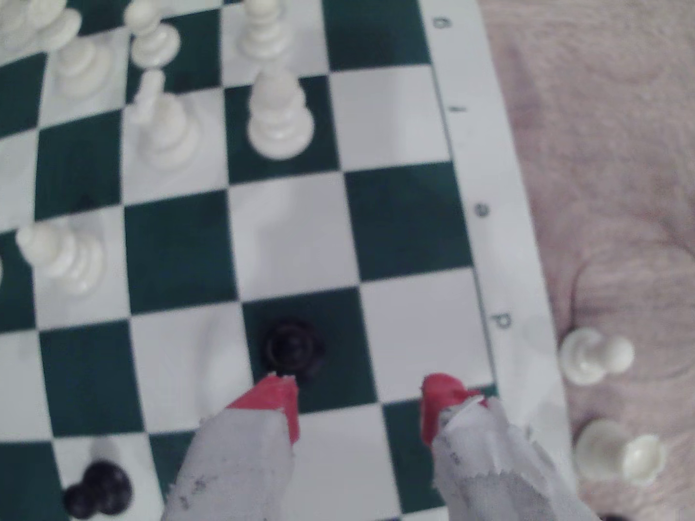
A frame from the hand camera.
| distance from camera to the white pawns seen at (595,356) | 16.3 cm |
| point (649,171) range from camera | 20.0 cm |
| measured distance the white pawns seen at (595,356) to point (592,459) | 3.5 cm |
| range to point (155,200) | 18.8 cm |
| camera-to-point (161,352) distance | 17.8 cm |
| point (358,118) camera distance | 19.7 cm |
